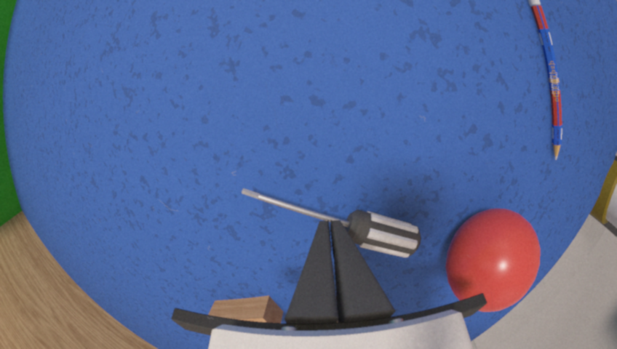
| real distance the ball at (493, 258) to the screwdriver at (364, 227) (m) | 0.074 |
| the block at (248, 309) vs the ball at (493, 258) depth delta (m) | 0.082 |
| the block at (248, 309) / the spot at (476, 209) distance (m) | 0.196 |
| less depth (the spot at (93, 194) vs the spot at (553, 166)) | spot at (553, 166) |
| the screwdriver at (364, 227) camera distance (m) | 0.112 |
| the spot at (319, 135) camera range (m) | 0.115 |
